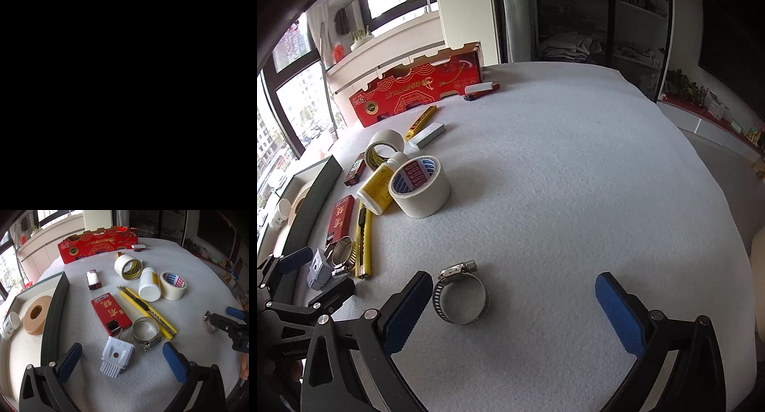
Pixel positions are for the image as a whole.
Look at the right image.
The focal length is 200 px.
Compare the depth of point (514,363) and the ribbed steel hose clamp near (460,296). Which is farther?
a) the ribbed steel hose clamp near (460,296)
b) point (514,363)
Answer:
a
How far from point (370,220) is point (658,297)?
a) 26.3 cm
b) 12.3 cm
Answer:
a
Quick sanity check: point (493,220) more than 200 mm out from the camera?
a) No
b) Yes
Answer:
a
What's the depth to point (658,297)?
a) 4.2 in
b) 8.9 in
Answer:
a
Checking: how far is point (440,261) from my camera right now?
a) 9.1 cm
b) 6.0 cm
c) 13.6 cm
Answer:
c
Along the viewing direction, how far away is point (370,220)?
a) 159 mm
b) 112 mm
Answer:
a
